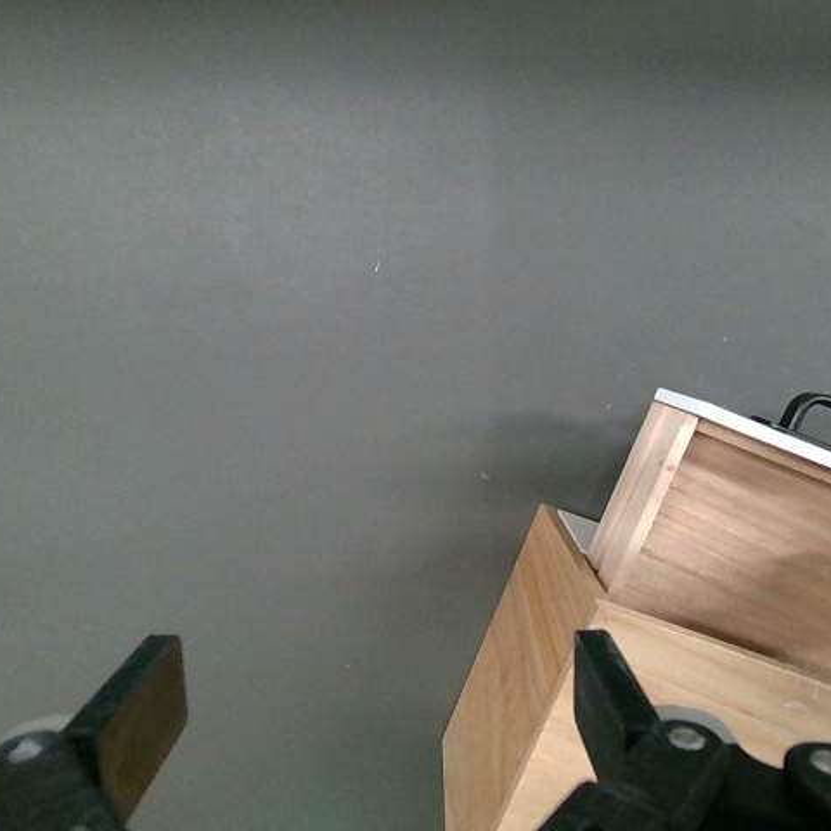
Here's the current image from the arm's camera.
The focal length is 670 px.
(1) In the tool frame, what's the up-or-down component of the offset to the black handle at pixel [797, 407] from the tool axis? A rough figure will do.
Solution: Offset is 5cm up.
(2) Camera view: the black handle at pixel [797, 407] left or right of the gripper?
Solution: I'm going with right.
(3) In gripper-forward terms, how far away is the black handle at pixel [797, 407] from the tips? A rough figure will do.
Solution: 28cm forward.
